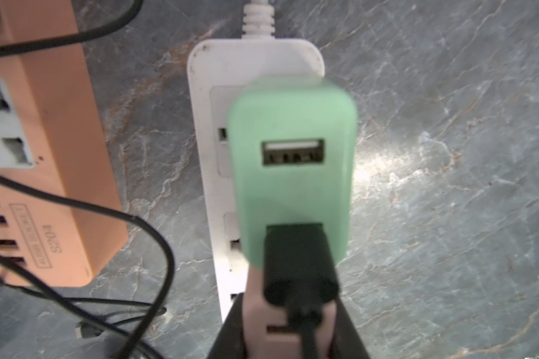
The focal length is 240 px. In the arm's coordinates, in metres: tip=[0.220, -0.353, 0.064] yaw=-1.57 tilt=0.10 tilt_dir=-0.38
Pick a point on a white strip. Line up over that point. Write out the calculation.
White strip: pixel (209, 82)
Going straight down, the gripper lands at: (276, 225)
Error right in the image ≈ -0.023 m
Error up in the image ≈ 0.078 m
Image right, in the arm's axes = (cos(yaw), sin(yaw)) = (cos(-1.57), sin(-1.57)) = (0.001, -1.000)
Image up, in the arm's axes = (-sin(yaw), cos(yaw)) = (1.000, 0.001)
Move = error right · image right + error up · image up = -0.023 · (0.001, -1.000) + 0.078 · (1.000, 0.001) = (0.078, 0.023) m
Goal = tip + move = (0.220, -0.353) + (0.078, 0.023) = (0.298, -0.330) m
Length of the move = √(0.078² + 0.023²) = 0.081 m
Lined up to begin with (within 0.02 m)? 0.081 ≥ 0.02, so no
